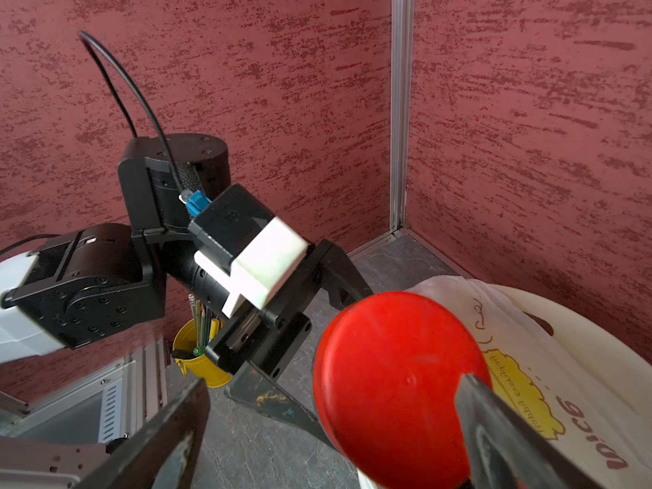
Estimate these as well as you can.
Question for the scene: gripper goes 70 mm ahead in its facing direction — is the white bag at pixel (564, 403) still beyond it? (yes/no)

yes

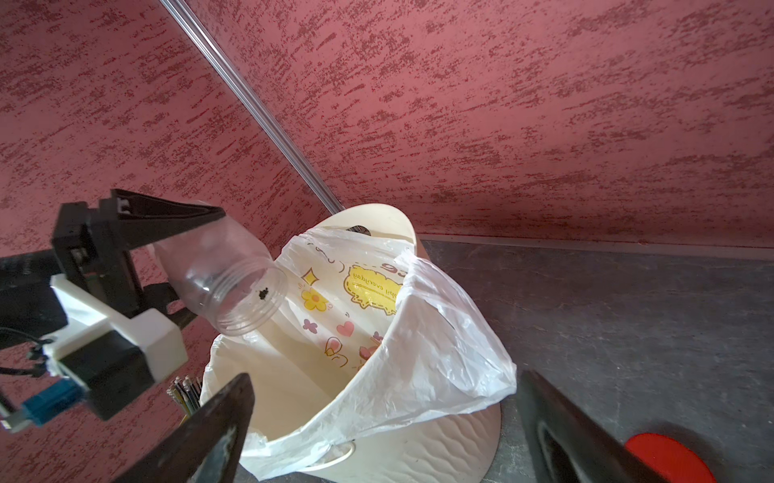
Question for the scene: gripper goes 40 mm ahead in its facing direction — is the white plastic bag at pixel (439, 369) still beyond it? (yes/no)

yes

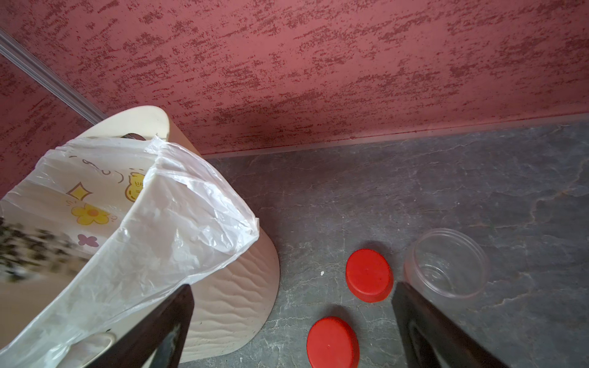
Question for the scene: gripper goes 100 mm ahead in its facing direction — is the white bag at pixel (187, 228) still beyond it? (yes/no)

no

